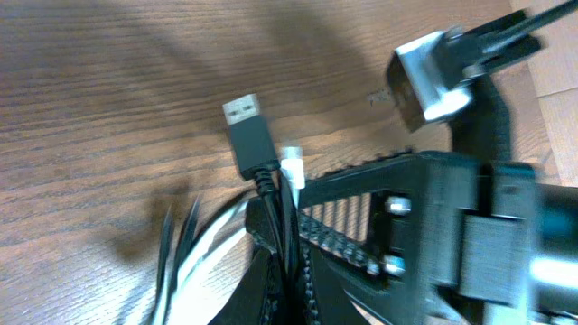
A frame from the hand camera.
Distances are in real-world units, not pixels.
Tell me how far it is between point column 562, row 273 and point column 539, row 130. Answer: about 729 millimetres
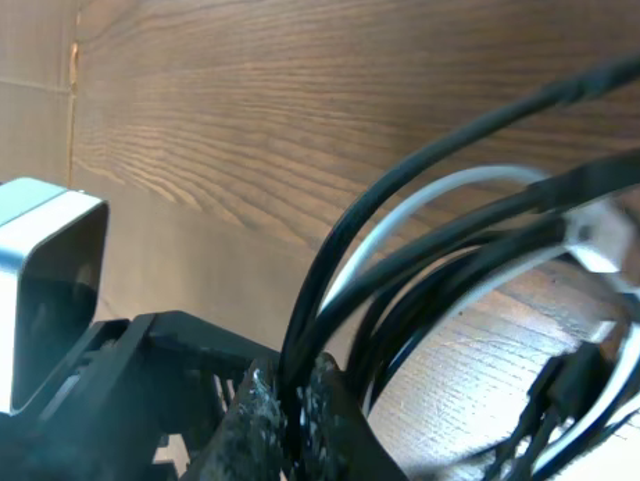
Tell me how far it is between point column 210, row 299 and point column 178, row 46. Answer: about 278 millimetres
